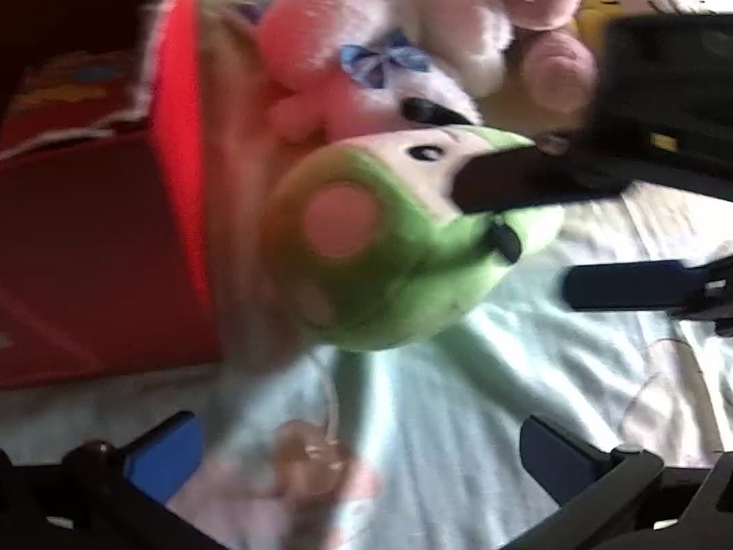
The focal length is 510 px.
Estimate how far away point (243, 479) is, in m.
0.175
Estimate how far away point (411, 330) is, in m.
0.165
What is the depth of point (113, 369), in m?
0.176
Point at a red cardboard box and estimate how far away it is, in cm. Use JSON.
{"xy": [53, 261], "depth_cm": 10.3}
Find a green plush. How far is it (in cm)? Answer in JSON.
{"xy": [370, 255], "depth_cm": 15.0}
